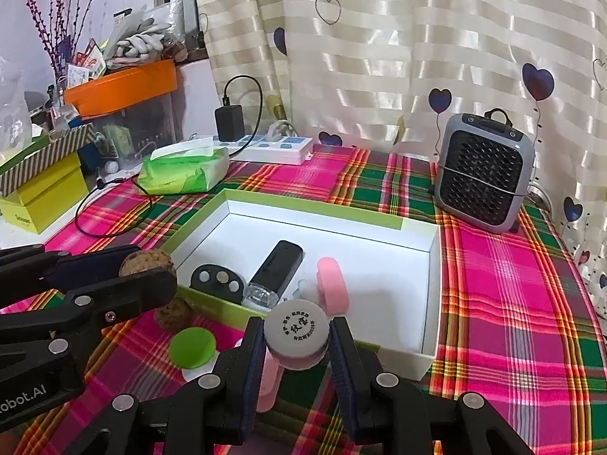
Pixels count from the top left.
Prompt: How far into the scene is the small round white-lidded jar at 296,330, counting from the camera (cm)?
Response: 11.1 centimeters

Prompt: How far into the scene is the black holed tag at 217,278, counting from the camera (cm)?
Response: 22.7 centimeters

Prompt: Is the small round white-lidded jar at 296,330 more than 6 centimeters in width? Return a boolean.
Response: False

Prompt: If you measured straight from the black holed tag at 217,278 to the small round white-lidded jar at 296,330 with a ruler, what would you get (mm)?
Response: 133 millimeters

